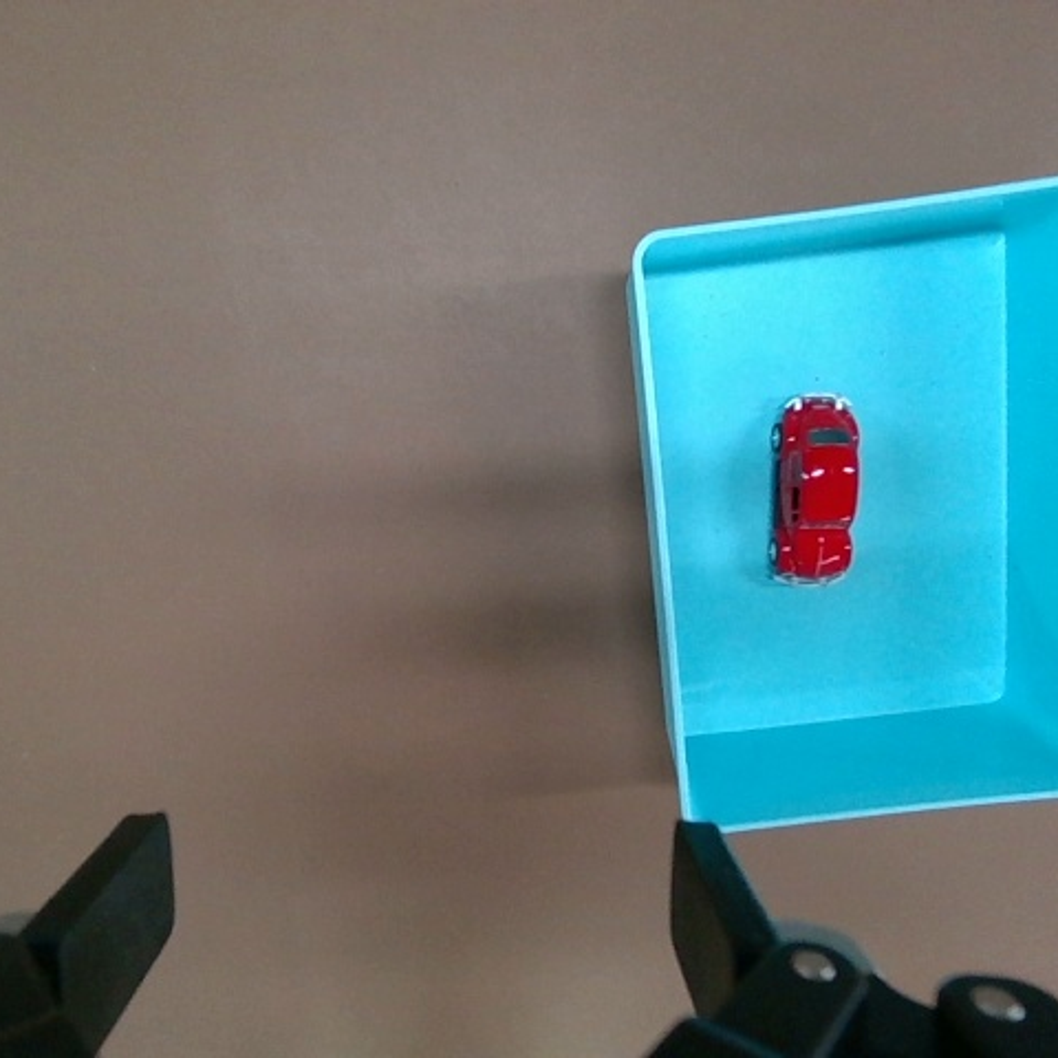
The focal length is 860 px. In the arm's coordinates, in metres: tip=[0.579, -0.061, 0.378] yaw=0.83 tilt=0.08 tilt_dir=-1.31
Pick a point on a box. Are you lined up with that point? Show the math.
Box: at (653, 508)
Going straight down, the gripper lands at: (488, 517)
Error right in the picture ≈ 0.091 m
Error up in the picture ≈ 0.018 m
Picture right, in the arm's axes = (cos(yaw), sin(yaw)) = (cos(0.83), sin(0.83)) = (0.675, 0.738)
Picture up, in the arm's axes = (-sin(yaw), cos(yaw)) = (-0.738, 0.675)
Move = error right · picture right + error up · picture up = 0.091 · (0.675, 0.738) + 0.018 · (-0.738, 0.675) = (0.048, 0.079) m
Target = tip + move = (0.579, -0.061) + (0.048, 0.079) = (0.627, 0.018) m
Distance to move = √(0.048² + 0.079²) = 0.092 m
Lined up (within 0.02 m)? 0.092 ≥ 0.02, so no
